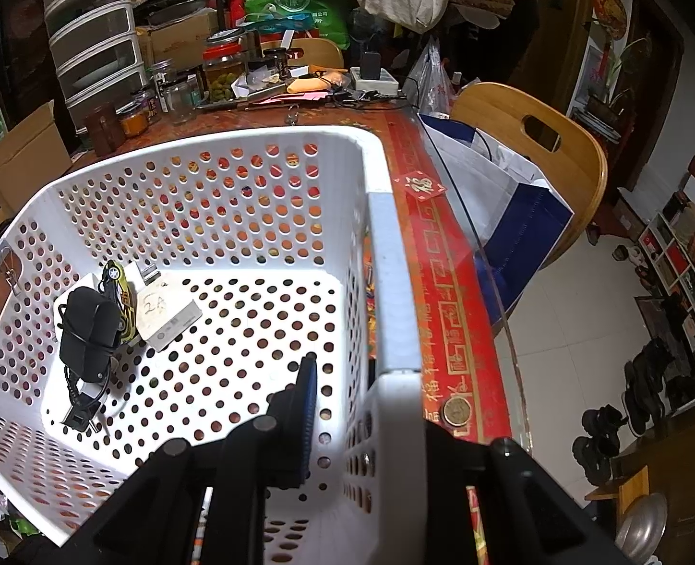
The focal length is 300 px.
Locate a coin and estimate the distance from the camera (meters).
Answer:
(455, 412), 0.188 meters

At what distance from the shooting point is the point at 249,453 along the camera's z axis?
66mm

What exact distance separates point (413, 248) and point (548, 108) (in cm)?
43.9

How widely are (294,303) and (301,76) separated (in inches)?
23.55

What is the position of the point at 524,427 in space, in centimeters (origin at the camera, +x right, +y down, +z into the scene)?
(13.9, 11.1, 17.8)

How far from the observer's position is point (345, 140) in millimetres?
159

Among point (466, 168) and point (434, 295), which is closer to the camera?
point (434, 295)

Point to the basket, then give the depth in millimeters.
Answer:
[388,268], 94 millimeters

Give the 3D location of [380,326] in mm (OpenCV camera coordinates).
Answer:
(9, 12, 83)

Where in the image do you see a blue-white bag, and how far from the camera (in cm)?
(508, 201), 42.3 cm

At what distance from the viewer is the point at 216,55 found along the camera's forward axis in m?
0.463

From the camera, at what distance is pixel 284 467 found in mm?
68

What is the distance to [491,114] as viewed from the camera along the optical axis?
0.487 metres

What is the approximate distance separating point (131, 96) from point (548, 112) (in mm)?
948

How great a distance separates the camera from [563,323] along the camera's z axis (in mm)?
1164

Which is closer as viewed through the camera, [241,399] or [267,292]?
[241,399]

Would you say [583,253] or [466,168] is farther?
[583,253]

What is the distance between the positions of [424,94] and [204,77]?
569 millimetres

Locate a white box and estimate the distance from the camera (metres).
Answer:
(167, 316), 0.192 metres

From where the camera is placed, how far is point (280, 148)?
0.170 metres

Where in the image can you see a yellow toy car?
(119, 287)

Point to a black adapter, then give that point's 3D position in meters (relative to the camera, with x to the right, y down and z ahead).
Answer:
(88,335), at (-0.166, 0.033, 0.132)

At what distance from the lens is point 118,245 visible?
215 millimetres
